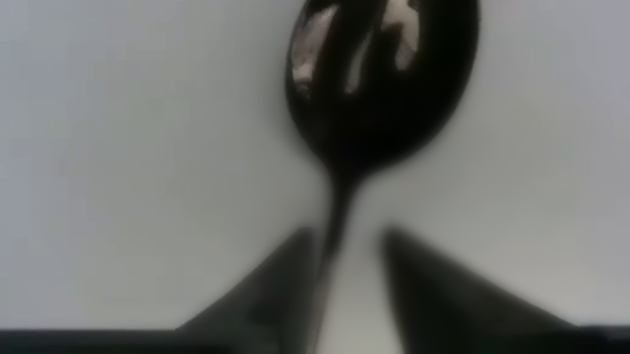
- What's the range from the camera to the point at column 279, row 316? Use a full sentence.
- The point at column 279, row 316 lies at roughly 6.0cm from the camera.
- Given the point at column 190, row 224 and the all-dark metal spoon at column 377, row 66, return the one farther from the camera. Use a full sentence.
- Depth comparison of the point at column 190, row 224 and the all-dark metal spoon at column 377, row 66: the farther is the point at column 190, row 224.
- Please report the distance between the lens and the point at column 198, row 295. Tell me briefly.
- The depth of the point at column 198, row 295 is 11.6cm.
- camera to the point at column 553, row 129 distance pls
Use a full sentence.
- The point at column 553, row 129 lies at roughly 9.3cm from the camera.
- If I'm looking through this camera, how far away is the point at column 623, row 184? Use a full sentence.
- The point at column 623, row 184 appears at a camera distance of 9.7cm.
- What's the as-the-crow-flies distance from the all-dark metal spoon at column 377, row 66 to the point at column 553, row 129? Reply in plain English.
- Straight-line distance, the all-dark metal spoon at column 377, row 66 to the point at column 553, row 129: 4.6cm.
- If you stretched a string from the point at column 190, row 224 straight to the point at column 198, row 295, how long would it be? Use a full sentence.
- Measured point to point, the point at column 190, row 224 and the point at column 198, row 295 are 2.3cm apart.
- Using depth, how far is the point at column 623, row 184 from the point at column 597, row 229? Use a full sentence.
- The distance from the point at column 623, row 184 to the point at column 597, row 229 is 1.3cm.
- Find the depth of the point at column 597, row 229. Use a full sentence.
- The point at column 597, row 229 appears at a camera distance of 10.2cm.
